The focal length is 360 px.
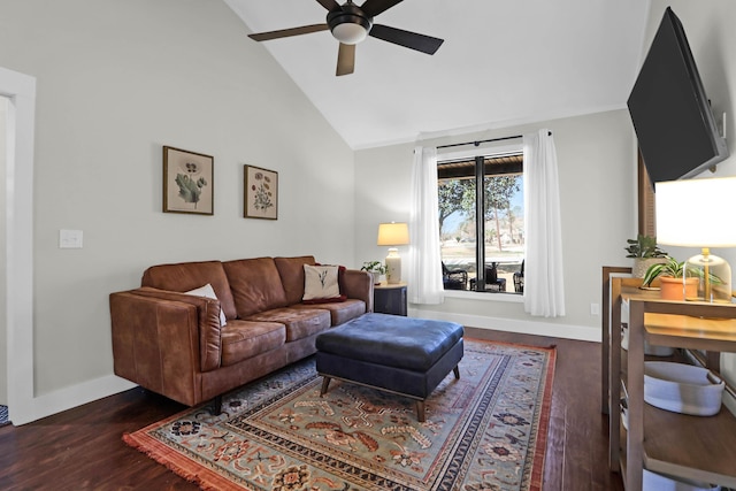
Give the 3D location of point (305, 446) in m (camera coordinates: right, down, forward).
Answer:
(-0.33, 1.05, 1.88)

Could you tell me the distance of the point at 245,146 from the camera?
12.0 ft

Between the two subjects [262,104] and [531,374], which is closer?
[531,374]

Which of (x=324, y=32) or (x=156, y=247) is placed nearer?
(x=156, y=247)

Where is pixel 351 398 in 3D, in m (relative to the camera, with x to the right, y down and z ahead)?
(-0.11, 1.04, 2.45)

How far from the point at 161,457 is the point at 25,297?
1331mm

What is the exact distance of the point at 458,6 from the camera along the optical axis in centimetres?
304

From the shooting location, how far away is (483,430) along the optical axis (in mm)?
2037

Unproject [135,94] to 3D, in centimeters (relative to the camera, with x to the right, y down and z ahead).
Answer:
(-176, -114, 272)

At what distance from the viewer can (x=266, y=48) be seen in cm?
386

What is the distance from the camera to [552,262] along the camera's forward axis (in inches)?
154

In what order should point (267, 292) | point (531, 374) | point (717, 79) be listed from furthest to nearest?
point (267, 292) → point (531, 374) → point (717, 79)

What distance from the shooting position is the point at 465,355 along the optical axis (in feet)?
10.9

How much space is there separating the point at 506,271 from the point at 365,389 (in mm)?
2630

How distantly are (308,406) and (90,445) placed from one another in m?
1.17

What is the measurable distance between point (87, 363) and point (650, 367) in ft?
10.9

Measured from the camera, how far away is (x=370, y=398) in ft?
8.01

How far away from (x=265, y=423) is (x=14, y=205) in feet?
6.46

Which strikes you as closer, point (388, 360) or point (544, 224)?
point (388, 360)

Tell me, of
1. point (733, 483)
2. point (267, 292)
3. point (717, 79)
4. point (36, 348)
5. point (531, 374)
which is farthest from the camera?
point (267, 292)

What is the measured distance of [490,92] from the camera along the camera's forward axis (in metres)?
3.84

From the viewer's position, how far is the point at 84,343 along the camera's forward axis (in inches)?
96.9

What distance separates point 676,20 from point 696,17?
0.52 m
